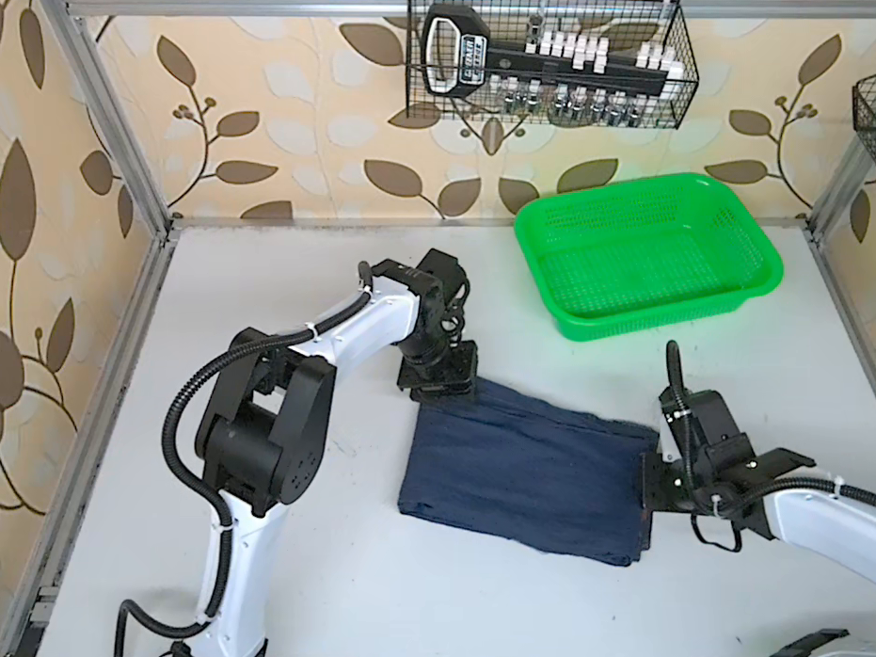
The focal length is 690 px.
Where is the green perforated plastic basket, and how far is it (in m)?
(612, 258), 1.174 m
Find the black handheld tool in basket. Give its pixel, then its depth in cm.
(458, 57), 86.7 cm
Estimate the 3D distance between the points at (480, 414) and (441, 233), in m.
0.393
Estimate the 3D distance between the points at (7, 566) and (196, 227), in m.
0.605
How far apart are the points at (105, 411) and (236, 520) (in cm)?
55.9
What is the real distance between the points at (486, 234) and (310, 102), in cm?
37.3
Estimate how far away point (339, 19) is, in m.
0.982
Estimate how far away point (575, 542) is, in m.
0.851
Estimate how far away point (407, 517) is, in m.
0.883
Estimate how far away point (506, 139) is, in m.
1.134
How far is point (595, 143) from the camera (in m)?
1.145
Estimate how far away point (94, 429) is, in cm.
103.1
